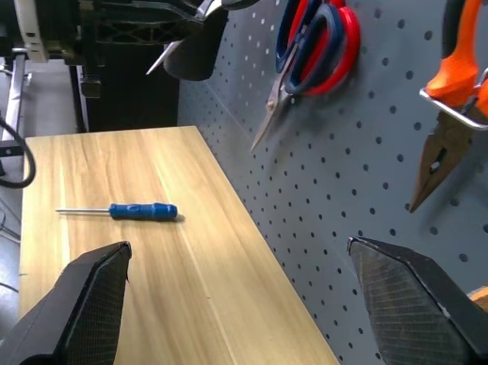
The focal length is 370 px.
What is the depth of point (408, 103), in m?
0.238
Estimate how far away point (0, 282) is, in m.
1.211
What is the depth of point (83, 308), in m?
0.071
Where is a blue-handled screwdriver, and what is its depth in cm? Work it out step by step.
Location: (155, 212)
Endpoints: (57, 212), (177, 212)
Apparent span = 177 - 57 = 120 px
Actual span ~ 15.6 cm
Distance from the camera = focal length * actual span / apparent span = 370 * 15.6 / 120 = 48.1 cm
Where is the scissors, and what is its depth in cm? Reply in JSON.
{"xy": [317, 28], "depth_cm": 27.1}
